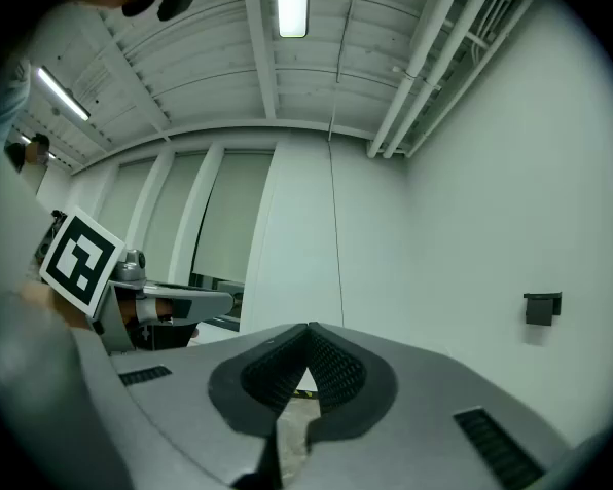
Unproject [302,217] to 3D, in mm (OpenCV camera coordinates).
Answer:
(-35, -268, 1485)

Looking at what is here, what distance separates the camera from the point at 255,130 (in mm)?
1777

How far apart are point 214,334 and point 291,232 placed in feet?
4.296

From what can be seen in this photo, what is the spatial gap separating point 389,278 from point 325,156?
150.6 centimetres

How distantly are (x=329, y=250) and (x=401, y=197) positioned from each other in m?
1.052

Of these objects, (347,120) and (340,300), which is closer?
(340,300)

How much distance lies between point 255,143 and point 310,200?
3.869 ft

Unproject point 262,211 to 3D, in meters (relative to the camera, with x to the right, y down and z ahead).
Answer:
(-0.433, -0.336, 1.494)

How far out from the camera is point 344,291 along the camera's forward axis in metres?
1.324

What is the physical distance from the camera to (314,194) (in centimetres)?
154.4

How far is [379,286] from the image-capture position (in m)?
1.332

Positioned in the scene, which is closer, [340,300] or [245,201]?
[340,300]

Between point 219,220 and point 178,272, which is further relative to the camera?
point 219,220

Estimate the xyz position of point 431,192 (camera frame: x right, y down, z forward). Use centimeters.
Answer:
(117.4, -50.1, 118.3)

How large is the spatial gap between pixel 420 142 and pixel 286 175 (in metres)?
1.483

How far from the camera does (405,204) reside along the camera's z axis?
1.531 meters

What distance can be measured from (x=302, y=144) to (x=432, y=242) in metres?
1.772

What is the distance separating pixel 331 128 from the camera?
61.36 inches

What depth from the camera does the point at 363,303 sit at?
4.254 ft

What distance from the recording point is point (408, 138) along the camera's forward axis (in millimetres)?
1518

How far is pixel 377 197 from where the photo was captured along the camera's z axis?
1.545 metres
